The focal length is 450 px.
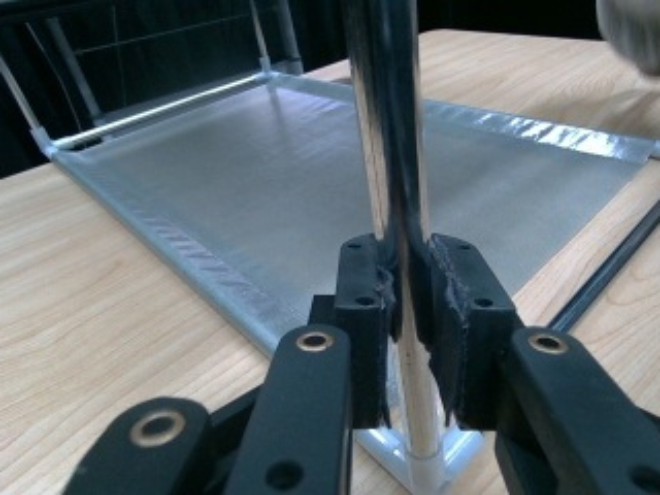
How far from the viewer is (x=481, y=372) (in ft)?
0.25

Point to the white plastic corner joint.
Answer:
[430,469]

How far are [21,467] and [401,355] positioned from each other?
0.17 metres

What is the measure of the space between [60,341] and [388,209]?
21.3 centimetres

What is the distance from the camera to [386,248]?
3.51 inches

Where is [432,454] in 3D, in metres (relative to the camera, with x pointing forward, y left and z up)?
(0.115, -0.027, -0.054)

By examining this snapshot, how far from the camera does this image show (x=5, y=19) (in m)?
0.97

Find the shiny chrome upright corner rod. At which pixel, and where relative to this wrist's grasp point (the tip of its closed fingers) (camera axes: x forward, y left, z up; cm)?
(388, 124), offset (-3.7, 0.8, 2.9)

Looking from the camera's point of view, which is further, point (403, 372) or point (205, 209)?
point (205, 209)

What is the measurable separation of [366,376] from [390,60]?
0.174ft

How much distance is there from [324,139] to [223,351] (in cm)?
23.1

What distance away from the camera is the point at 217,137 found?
43.3cm

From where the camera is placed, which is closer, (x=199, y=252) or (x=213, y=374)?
(x=213, y=374)

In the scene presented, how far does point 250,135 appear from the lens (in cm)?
42.2

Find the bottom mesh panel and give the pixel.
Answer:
(337,176)

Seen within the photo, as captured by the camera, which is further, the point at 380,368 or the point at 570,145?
the point at 570,145

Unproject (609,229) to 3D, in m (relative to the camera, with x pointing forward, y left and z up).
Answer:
(0.225, -0.148, 0.009)

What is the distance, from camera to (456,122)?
1.217 ft

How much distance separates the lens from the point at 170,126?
479 mm

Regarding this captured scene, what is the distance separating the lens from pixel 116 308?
24.5cm
